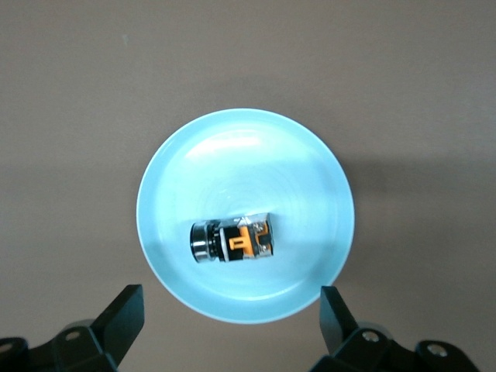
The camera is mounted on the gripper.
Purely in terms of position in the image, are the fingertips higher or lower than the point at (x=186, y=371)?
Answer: higher
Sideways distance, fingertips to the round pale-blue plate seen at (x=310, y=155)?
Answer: 6.0 cm right
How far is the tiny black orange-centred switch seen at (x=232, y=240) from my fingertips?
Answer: approximately 7.9 cm
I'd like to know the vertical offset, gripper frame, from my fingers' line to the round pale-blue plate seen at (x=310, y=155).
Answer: 8.3 cm up
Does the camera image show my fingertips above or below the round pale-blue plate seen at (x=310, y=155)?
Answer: below
